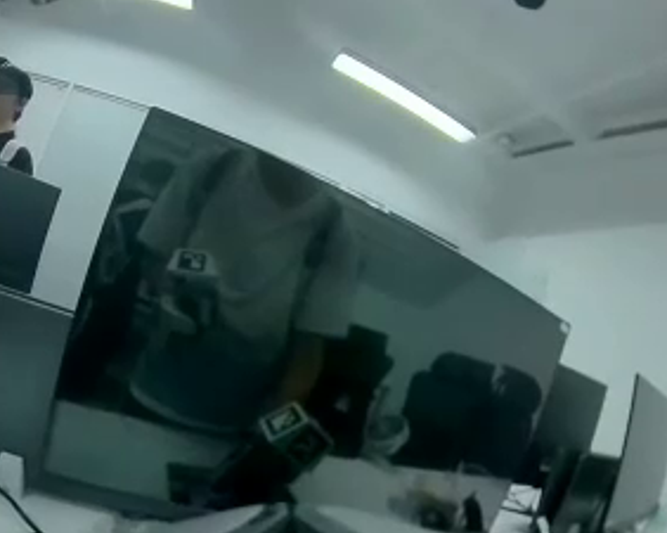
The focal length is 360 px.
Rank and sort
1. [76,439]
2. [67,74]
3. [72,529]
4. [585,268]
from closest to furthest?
[76,439]
[72,529]
[67,74]
[585,268]

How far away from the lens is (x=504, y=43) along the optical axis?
2.600 metres

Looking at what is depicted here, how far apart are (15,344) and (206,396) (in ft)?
0.860

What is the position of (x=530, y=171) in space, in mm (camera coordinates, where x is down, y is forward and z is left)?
(-1068, 3765, -2147)

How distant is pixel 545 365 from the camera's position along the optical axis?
0.496 meters

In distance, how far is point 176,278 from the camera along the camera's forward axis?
0.927 ft

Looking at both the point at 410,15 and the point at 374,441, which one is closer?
the point at 374,441

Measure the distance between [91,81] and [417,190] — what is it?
120.15 inches

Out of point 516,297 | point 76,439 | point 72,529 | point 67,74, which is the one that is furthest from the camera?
point 67,74

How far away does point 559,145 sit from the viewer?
11.734 feet

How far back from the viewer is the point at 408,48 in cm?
294.0

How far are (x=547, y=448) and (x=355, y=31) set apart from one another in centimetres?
325.0

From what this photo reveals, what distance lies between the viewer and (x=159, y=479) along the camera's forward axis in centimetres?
26.5

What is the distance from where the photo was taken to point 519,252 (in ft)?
11.328

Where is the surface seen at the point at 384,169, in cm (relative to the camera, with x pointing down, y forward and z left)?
(-91.9, 341.9, -48.5)

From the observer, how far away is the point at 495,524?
72.4cm

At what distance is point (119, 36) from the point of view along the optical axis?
2.523m

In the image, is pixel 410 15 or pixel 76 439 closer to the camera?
pixel 76 439

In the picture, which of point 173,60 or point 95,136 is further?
point 173,60

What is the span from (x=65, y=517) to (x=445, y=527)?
1.683 ft

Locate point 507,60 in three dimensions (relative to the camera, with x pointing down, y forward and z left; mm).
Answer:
(-1706, 2735, -1438)

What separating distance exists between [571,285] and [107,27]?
176.21 inches

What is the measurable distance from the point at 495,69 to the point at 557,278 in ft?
6.027
